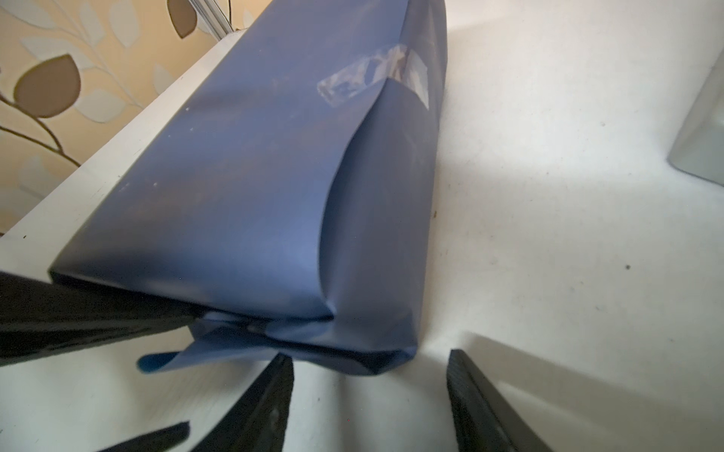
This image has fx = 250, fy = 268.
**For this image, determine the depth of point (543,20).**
Approx. 0.202m

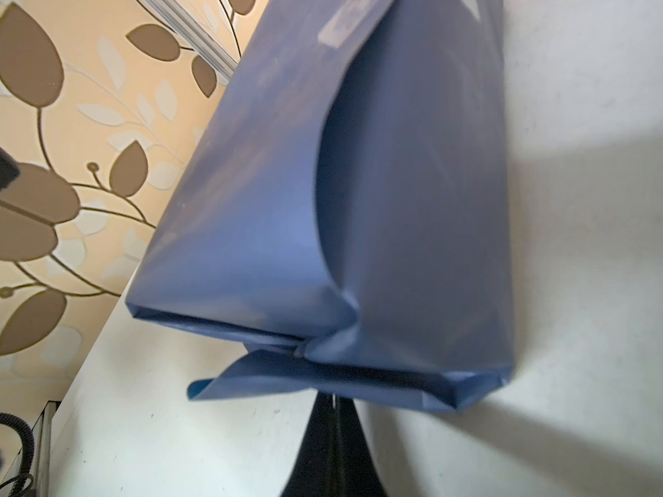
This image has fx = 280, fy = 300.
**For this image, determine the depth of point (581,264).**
Approx. 0.080m

